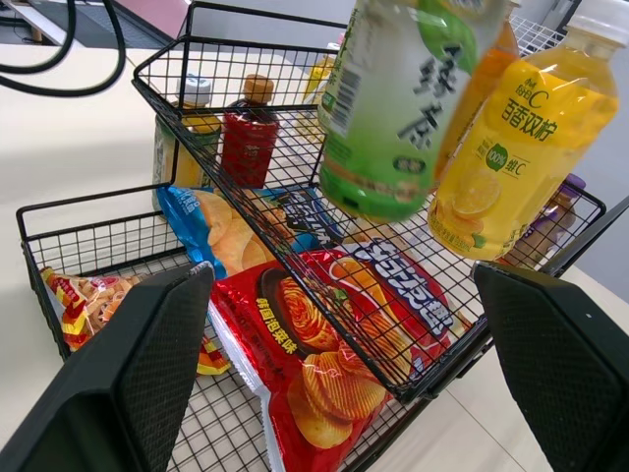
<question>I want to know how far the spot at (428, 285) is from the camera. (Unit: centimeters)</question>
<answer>31.2cm</answer>
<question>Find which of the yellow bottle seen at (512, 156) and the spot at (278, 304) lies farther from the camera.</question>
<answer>the spot at (278, 304)</answer>
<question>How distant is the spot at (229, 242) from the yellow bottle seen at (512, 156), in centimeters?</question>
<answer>20.5cm</answer>
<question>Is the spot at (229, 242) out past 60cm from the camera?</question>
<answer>nope</answer>
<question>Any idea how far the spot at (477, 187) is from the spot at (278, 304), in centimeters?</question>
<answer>15.0cm</answer>
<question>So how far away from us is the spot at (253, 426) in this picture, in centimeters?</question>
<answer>27.9cm</answer>
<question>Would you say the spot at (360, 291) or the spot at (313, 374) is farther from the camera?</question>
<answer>the spot at (360, 291)</answer>
